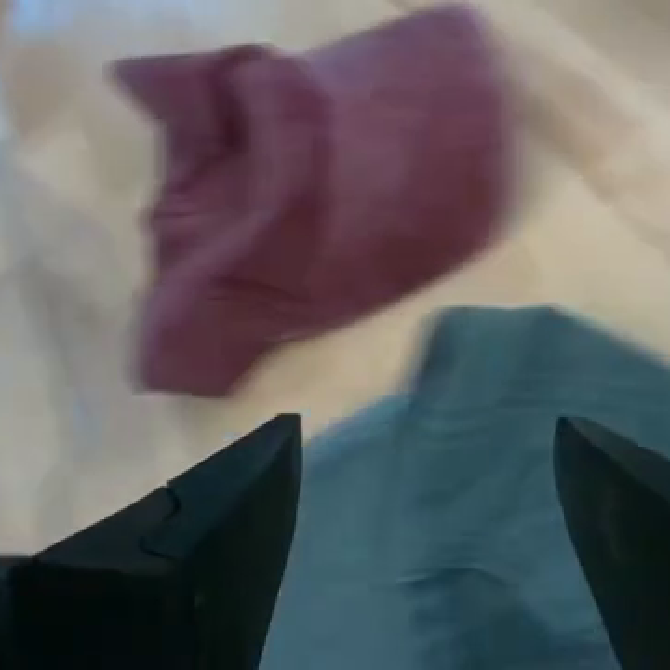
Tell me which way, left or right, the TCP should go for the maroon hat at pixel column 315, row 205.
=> left
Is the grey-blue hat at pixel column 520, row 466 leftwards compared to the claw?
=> no
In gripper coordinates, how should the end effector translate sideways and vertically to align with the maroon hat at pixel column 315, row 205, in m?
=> left: 0.035, up: 0.024
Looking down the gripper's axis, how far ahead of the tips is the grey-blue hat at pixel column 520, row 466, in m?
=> 0.100
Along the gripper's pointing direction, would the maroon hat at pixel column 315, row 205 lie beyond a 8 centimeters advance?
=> yes
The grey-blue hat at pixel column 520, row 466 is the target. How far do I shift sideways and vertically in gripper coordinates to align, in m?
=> right: 0.043, down: 0.065
